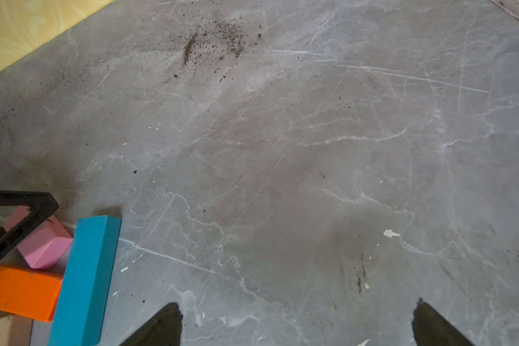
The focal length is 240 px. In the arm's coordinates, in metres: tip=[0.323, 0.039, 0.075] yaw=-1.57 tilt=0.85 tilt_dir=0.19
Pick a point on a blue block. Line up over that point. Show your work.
Blue block: at (86, 283)
Spot straight below the gripper: (315, 302)
Error right in the image ~ -0.174 m
Error up in the image ~ 0.008 m
Image right, in the arm's axes = (cos(yaw), sin(yaw)) = (cos(-1.57), sin(-1.57)) = (0.001, -1.000)
Image up, in the arm's axes = (-sin(yaw), cos(yaw)) = (1.000, 0.001)
Move = error right * image right + error up * image up = -0.174 * (0.001, -1.000) + 0.008 * (1.000, 0.001) = (0.008, 0.174) m
New position = tip + move = (0.323, 0.039) + (0.008, 0.174) = (0.331, 0.213) m
Length of the move = sqrt(0.008**2 + 0.174**2) = 0.174 m
Lined up already (within 0.02 m)? 0.174 >= 0.02, so no
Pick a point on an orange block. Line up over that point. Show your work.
Orange block: at (14, 292)
Spot straight below the gripper: (315, 302)
Error right in the image ~ -0.244 m
Error up in the image ~ 0.001 m
Image right, in the arm's axes = (cos(yaw), sin(yaw)) = (cos(-1.57), sin(-1.57)) = (0.001, -1.000)
Image up, in the arm's axes = (-sin(yaw), cos(yaw)) = (1.000, 0.001)
Move = error right * image right + error up * image up = -0.244 * (0.001, -1.000) + 0.001 * (1.000, 0.001) = (0.001, 0.244) m
New position = tip + move = (0.323, 0.039) + (0.001, 0.244) = (0.324, 0.283) m
Length of the move = sqrt(0.001**2 + 0.244**2) = 0.244 m
Lined up already (within 0.02 m)? 0.244 >= 0.02, so no
